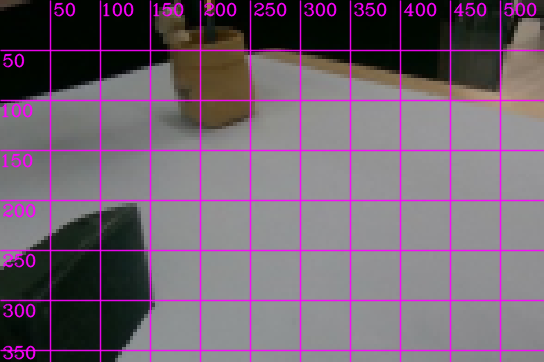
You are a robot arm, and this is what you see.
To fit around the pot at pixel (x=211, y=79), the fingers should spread 7 centimetres.
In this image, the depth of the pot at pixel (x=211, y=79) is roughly 39 centimetres.
